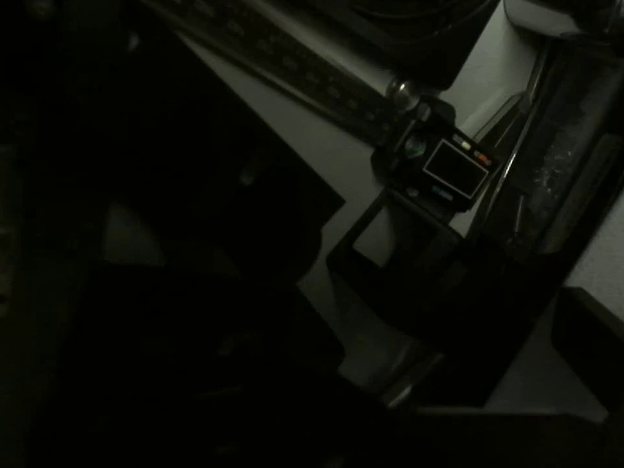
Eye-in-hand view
the black digital caliper seen at column 454, row 170 depth estimate - 20.2 centimetres
distance from camera to pixel column 201, row 256 - 17.2 centimetres
pixel column 465, row 233 farther than pixel column 513, row 58 by - 4.5 centimetres
pixel column 608, row 158 observed depth - 22.1 centimetres
which nearer pixel column 434, row 222 or pixel column 502, row 217 - Pixel column 434, row 222
pixel column 550, row 197 depth value - 23.4 centimetres
distance pixel column 434, row 222 to the black digital caliper seen at column 454, row 170 - 2.5 centimetres
